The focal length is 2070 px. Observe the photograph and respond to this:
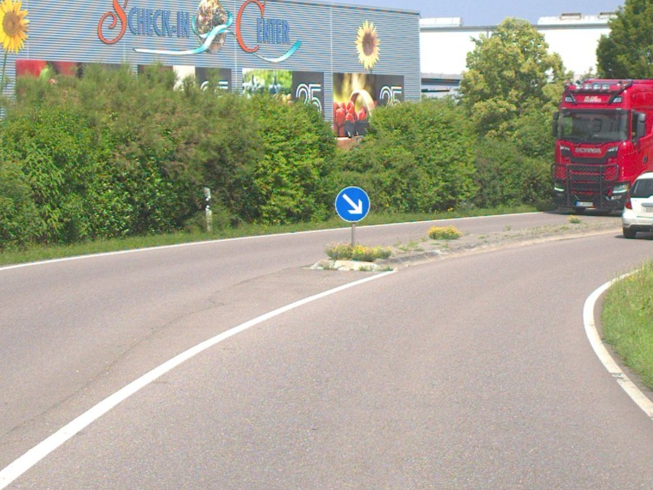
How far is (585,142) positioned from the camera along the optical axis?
60.6 meters

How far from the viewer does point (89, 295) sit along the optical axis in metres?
25.8

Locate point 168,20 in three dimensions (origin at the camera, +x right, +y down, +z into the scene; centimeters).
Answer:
(-501, -704, 6536)

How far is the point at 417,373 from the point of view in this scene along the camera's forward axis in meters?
17.3

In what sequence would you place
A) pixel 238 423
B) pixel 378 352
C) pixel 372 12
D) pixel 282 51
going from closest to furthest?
pixel 238 423, pixel 378 352, pixel 282 51, pixel 372 12

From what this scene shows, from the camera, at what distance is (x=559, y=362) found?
18.9m

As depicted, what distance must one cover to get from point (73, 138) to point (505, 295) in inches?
475

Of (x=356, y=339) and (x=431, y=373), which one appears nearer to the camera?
(x=431, y=373)

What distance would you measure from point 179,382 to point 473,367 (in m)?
3.21

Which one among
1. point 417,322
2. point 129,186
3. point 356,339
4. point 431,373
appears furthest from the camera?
point 129,186

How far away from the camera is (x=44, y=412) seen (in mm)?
13582

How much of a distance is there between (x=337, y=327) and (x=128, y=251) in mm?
15461

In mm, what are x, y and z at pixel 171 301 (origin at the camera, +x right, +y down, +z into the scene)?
(-1886, 684, 25236)

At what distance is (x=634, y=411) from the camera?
14.7 metres

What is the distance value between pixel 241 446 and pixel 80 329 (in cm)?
871

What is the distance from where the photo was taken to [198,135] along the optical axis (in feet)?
142

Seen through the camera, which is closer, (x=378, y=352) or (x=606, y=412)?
(x=606, y=412)

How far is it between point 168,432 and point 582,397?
4.16 m

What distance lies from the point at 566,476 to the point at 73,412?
12.6 ft

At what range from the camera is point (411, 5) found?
3077 inches

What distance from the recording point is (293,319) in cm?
2319

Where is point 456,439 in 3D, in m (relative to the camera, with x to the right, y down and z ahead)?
(0.80, 1.19, 12.79)

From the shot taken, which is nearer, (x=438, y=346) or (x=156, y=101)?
(x=438, y=346)
